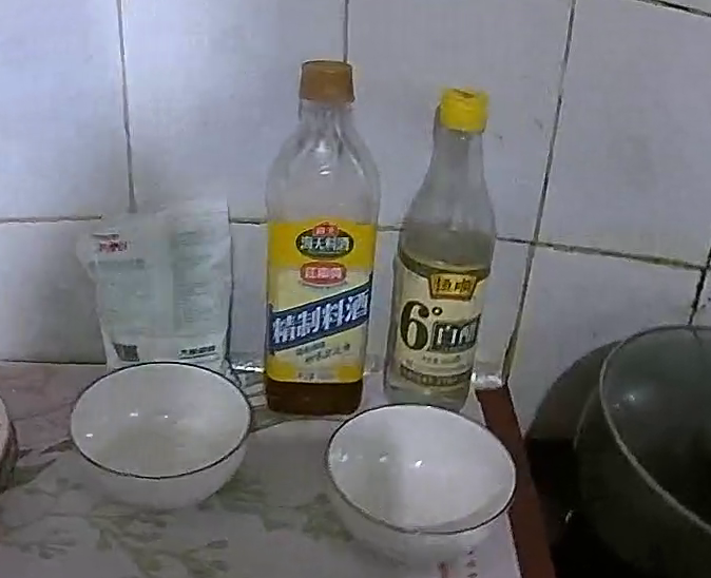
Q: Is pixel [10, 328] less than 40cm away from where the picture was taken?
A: No.
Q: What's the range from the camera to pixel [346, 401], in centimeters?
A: 58
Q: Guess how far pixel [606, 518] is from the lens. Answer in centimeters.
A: 45
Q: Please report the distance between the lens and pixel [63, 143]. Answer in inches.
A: 21
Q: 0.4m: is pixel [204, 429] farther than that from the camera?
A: Yes.
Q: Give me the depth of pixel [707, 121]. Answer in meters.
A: 0.54
